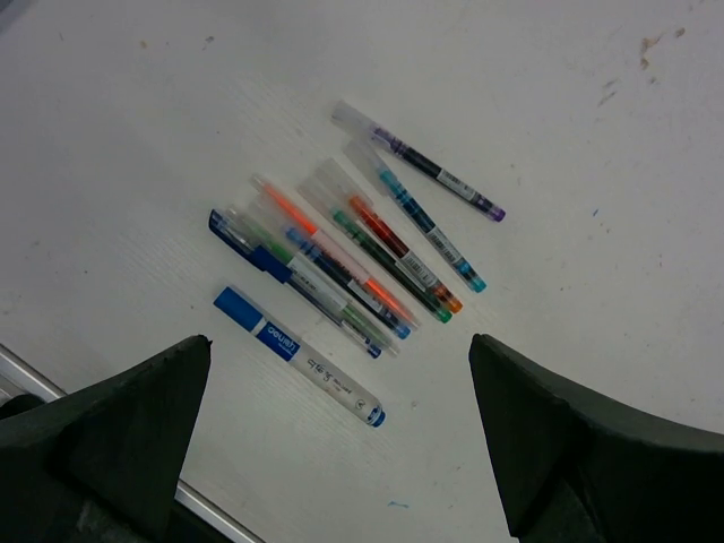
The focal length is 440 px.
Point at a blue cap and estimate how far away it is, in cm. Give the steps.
Location: (230, 302)
Edges: (220, 294), (256, 324)
Size in the image = sqrt((256 - 220)**2 + (324 - 294)**2) = 47 px
Actual size ~ 3.0 cm
Depth = focal length * actual size / size in the image = 440 * 3.0 / 47 = 28.1 cm
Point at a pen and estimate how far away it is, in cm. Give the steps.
Location: (358, 149)
Edges: (352, 142), (482, 290)
Size in the image = sqrt((482 - 352)**2 + (290 - 142)**2) = 197 px
Actual size ~ 14.1 cm
Depth = focal length * actual size / size in the image = 440 * 14.1 / 197 = 31.5 cm
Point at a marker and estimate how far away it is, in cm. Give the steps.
Location: (287, 345)
Edges: (220, 293), (383, 421)
Size in the image = sqrt((383 - 220)**2 + (421 - 293)**2) = 207 px
Actual size ~ 14.6 cm
Depth = focal length * actual size / size in the image = 440 * 14.6 / 207 = 31.0 cm
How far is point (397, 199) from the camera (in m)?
0.307
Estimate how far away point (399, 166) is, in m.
0.309
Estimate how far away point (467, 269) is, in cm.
31.7
